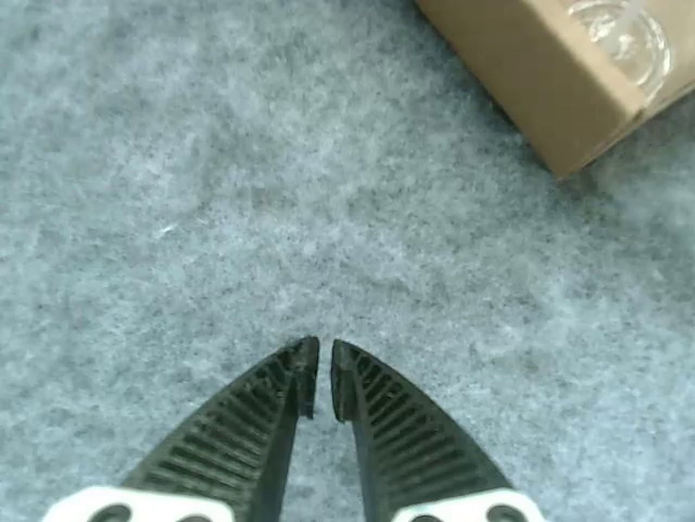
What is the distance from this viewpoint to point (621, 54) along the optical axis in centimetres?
13.6

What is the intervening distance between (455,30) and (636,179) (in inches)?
2.64

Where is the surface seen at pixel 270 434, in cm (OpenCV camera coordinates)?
(-1.7, 3.2, 9.1)

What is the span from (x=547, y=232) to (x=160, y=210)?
0.113 m

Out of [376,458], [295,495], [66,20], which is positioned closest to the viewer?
[376,458]

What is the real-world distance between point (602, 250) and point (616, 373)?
34 millimetres

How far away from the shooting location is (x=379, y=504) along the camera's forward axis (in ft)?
0.255

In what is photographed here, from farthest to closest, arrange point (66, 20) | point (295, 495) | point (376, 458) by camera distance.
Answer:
point (66, 20) → point (295, 495) → point (376, 458)

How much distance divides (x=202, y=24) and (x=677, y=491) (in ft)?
0.622

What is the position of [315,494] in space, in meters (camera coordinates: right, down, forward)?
(-0.012, 0.062, 0.132)

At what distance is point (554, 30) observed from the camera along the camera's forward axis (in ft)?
0.344

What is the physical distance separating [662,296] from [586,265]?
0.022 meters

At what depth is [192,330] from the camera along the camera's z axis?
0.457 feet

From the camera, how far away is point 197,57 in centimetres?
15.0

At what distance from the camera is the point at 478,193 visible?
142 mm

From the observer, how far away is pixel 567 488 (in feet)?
0.428

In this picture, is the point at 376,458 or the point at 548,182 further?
the point at 548,182

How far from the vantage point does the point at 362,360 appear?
4.54 inches

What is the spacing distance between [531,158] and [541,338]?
0.052 metres

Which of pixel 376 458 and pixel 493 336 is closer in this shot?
pixel 376 458

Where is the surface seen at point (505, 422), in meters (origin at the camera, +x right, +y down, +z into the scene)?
(0.039, 0.044, 0.133)

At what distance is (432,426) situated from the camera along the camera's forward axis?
0.309 feet
